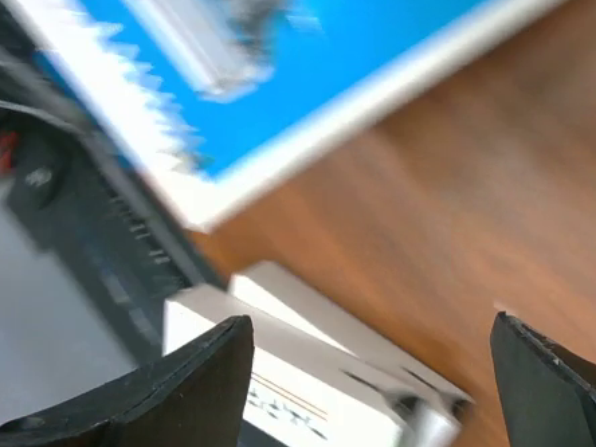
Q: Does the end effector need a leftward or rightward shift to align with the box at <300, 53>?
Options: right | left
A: left
